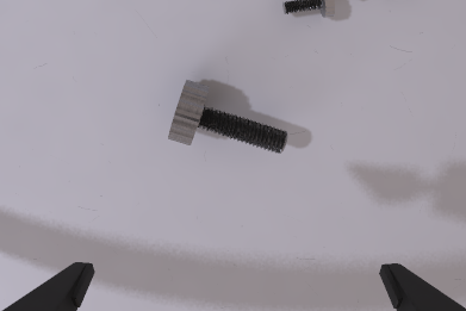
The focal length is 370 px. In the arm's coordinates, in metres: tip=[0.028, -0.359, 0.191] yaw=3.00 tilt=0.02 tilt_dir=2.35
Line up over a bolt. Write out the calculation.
Bolt: at (219, 122)
Spot straight below the gripper: (233, 106)
Offset right in the picture ≈ -0.009 m
Offset up in the picture ≈ -0.002 m
Picture right, in the arm's axes = (cos(yaw), sin(yaw)) = (cos(3.00), sin(3.00)) = (-0.990, 0.141)
Picture up, in the arm's axes = (-sin(yaw), cos(yaw)) = (-0.141, -0.990)
Move = offset right * picture right + offset up * picture up = -0.009 * (-0.990, 0.141) + (-0.002) * (-0.141, -0.990) = (0.009, 0.001) m
Target = tip + move = (0.028, -0.359) + (0.009, 0.001) = (0.037, -0.358) m
Distance to move = sqrt(0.009^2 + 0.001^2) = 0.009 m
Lined up to begin with (within 0.02 m)? 0.009 < 0.02, so yes
